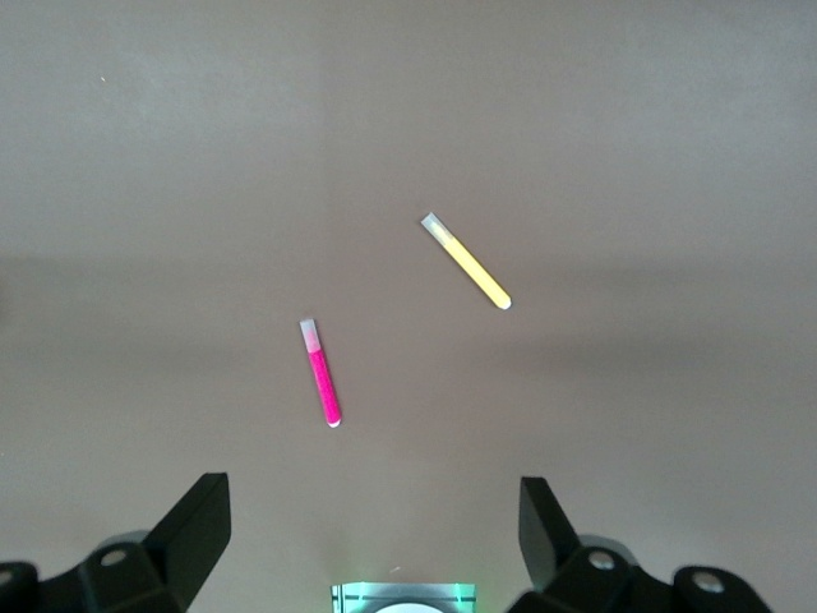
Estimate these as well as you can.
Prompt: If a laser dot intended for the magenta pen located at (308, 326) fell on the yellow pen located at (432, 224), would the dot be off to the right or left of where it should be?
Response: right

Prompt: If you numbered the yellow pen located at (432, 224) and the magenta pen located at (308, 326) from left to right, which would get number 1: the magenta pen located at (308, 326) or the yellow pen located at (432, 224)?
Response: the magenta pen

